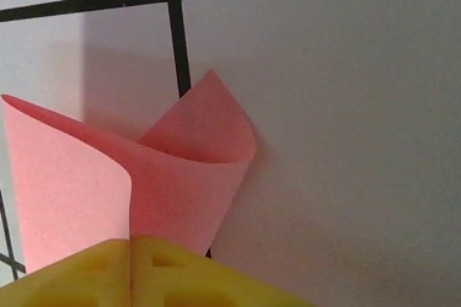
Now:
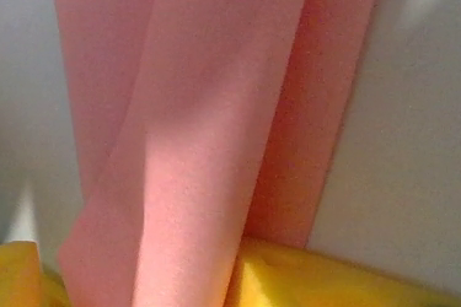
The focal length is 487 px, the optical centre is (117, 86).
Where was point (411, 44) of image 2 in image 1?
out of view
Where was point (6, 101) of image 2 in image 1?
[96, 117]
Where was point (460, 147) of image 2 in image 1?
out of view
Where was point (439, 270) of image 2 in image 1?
out of view
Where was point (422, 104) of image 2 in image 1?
out of view
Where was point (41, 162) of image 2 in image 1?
hidden
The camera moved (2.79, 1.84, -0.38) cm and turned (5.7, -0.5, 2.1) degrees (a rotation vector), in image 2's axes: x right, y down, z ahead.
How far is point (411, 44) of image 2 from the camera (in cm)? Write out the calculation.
In image 1: out of view, so can't triangulate
Depth ~ 6.6 cm
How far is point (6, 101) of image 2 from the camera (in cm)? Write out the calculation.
In image 1: (96, 117)
Lens distortion: small
Corrected for the turn = (96, 117) rotated by (-5.7, 0.5, -2.1) degrees = (102, 167)
Parallax in x = 102 - 6 = 96 px
Pixels from centre = 102 - 117 = -15 px
Depth = (focal length * move right - pixels from centre * move ahead) / parallax = (487 * 2.79 - (-15) * (-0.38)) / 96 = (1358.73 - 5.7) / 96 = 1353.03 / 96 = 14.1 cm
